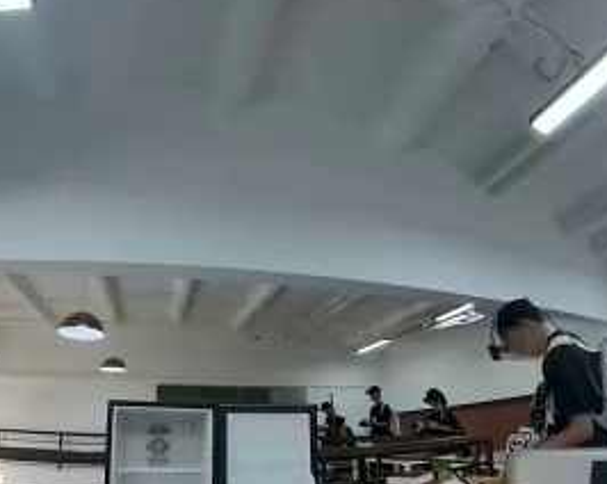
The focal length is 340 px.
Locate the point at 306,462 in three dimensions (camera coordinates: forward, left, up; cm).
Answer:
(111.1, -5.3, -78.5)

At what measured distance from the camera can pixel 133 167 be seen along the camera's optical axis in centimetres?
225.4

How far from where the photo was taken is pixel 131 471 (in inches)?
39.32

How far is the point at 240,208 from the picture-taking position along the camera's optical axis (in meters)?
2.403

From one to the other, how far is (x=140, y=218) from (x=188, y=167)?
550 millimetres

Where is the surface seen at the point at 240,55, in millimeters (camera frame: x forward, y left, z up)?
(2562, 395, 1403)

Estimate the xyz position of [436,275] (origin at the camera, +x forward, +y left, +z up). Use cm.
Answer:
(286.7, -107.4, -23.3)

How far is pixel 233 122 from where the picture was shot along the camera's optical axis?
110.82 inches

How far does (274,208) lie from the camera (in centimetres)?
251.8

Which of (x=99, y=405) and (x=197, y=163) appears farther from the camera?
(x=99, y=405)

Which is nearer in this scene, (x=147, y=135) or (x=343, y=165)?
(x=147, y=135)

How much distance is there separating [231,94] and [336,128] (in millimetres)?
965

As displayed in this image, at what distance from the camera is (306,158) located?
9.543 ft

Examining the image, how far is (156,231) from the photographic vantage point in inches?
81.39

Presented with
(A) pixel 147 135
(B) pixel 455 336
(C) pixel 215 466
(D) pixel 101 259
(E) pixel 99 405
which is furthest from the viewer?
(B) pixel 455 336

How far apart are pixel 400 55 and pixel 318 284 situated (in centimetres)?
193.7

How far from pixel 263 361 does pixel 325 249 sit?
4.124 meters

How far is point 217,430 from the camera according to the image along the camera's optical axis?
3.395 feet

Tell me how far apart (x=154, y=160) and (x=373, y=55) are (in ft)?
6.175

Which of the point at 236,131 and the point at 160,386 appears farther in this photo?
the point at 160,386

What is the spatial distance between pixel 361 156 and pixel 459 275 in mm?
1284

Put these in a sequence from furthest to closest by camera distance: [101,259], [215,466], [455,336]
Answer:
[455,336]
[101,259]
[215,466]

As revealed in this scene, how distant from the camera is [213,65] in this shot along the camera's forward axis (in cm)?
266.2
